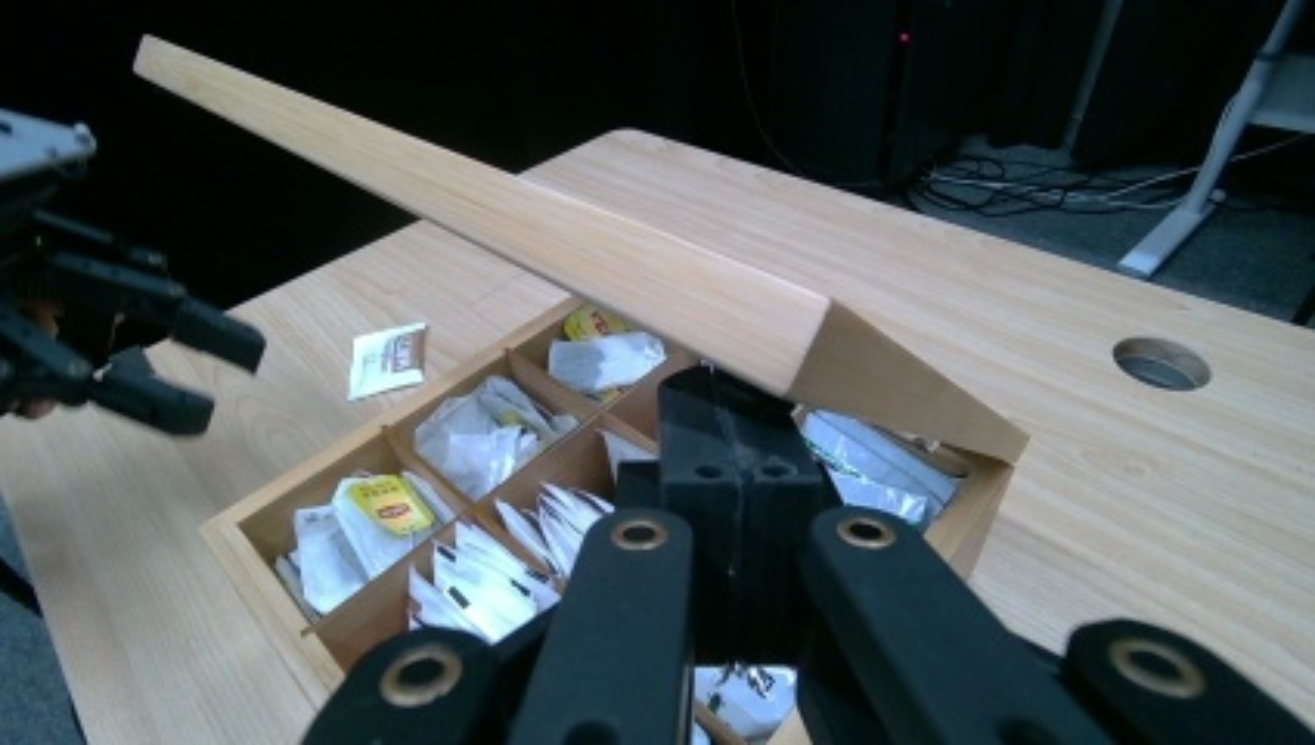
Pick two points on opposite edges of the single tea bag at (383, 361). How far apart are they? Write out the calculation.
Real span ≈ 4.9 cm
Edges: (351, 369), (424, 353)
Apparent span = √((424 - 351)² + (369 - 353)²) = 75 px
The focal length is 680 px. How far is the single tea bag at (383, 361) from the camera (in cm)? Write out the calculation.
Depth = focal length × real span / apparent span = 680 × 4.9 / 75 = 44.4 cm
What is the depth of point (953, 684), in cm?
5.0
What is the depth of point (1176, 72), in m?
1.774
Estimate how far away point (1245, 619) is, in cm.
28.0
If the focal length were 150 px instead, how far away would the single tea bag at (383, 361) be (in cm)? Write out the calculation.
Depth = focal length × real span / apparent span = 150 × 4.9 / 75 = 9.8 cm
